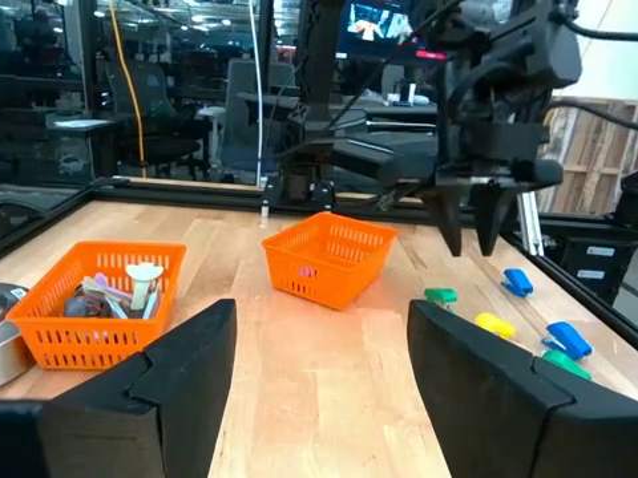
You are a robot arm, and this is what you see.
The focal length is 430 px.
sensor-to-pixel (x=116, y=295) distance (centimeters) = 39.1
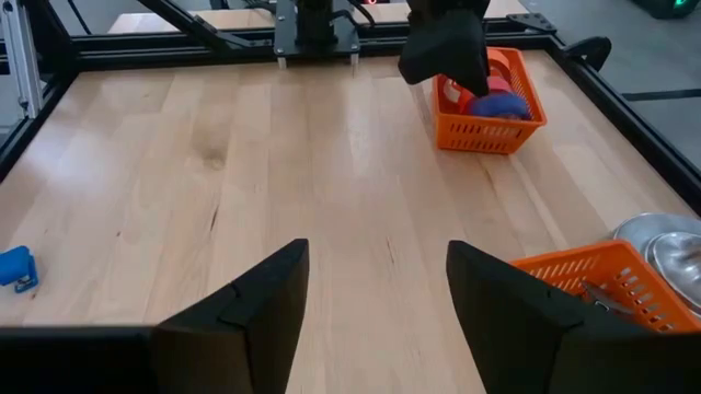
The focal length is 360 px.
sensor-to-pixel (x=458, y=78) distance (centimeters) = 32.8
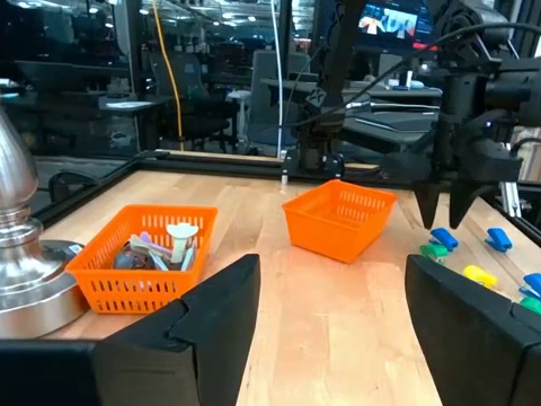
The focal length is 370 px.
sensor-to-pixel (x=194, y=105) distance (centimeters) = 293.8
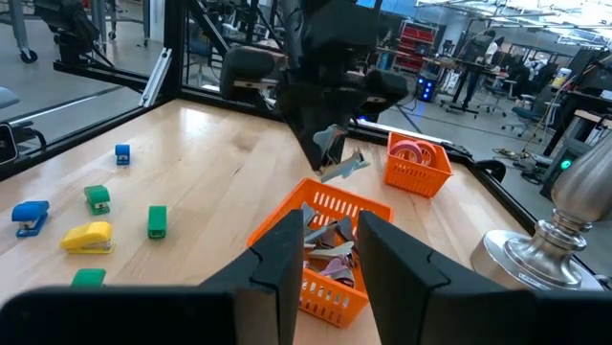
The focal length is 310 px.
sensor-to-pixel (x=61, y=116) distance (centimeters) = 203.2
